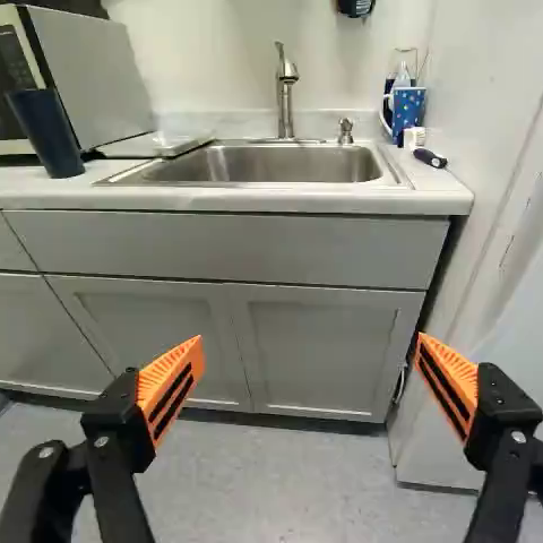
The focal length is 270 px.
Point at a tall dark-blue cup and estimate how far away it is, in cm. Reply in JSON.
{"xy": [44, 132], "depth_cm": 51.6}
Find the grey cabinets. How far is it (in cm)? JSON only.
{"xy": [320, 345], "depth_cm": 68.1}
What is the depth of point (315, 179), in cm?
87.3
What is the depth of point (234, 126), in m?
0.933
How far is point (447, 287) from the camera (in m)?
0.525
